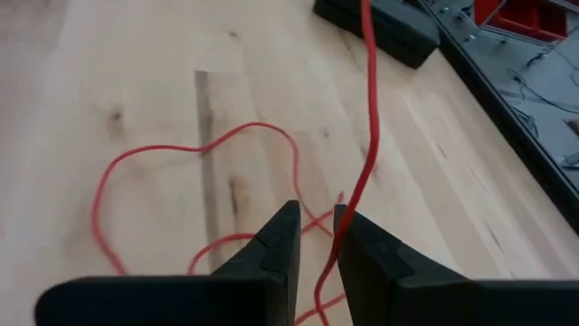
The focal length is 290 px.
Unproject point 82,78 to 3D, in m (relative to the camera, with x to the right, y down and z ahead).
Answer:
(-0.139, -0.057, 0.193)

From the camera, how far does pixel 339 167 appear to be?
0.753ft

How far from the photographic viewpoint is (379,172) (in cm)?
24.2

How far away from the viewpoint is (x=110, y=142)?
175 mm

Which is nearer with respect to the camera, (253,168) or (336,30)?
(253,168)

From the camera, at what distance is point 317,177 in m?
0.216

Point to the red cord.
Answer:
(351,206)

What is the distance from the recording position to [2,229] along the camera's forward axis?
0.133 metres

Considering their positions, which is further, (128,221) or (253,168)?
(253,168)

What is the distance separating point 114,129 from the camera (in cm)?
18.0

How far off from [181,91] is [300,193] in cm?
11.5

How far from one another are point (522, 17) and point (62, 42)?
3.300 meters

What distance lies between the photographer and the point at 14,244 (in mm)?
131

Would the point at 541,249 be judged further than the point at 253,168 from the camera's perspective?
Yes

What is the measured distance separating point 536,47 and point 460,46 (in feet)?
11.518

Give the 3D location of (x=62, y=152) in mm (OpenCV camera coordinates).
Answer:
(-127, -7, 161)

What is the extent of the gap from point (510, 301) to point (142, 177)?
17.6 centimetres

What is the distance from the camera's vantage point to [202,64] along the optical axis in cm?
24.0
